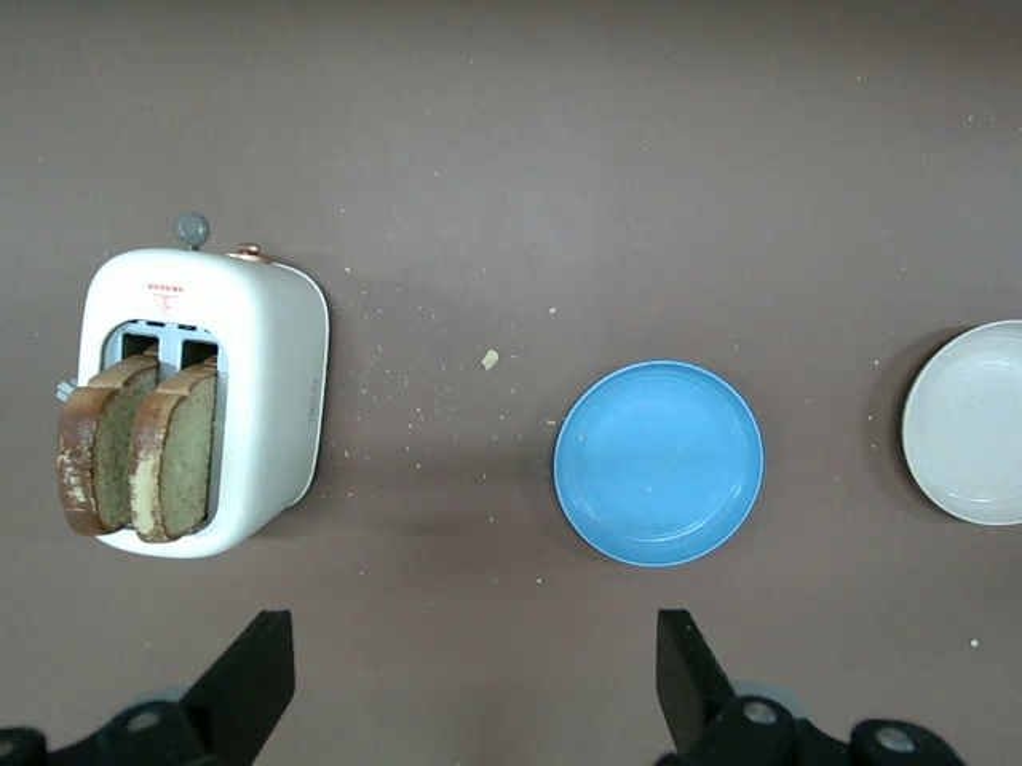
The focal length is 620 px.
What is the camera-relative position of the top bread slice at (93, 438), in cm, with the axes x right, y down, z forward? (-25.1, 2.9, 36.4)
Assuming the axes x right, y down, z forward, what is the location of the toaster in cm relative to the camera? (-18.9, -5.7, 42.7)
